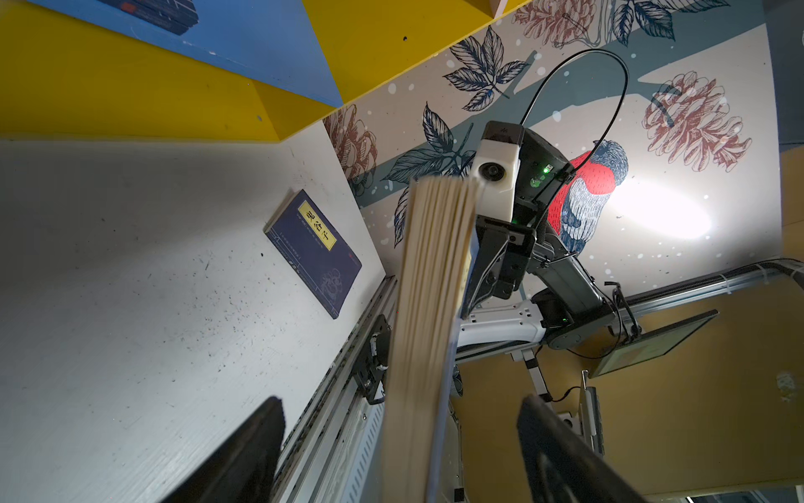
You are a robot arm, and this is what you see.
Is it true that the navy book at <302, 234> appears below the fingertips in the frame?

no

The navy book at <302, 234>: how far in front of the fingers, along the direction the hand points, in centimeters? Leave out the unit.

37.1

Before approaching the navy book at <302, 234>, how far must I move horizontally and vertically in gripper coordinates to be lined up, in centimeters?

left 15.8, down 11.0

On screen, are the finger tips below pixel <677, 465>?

no

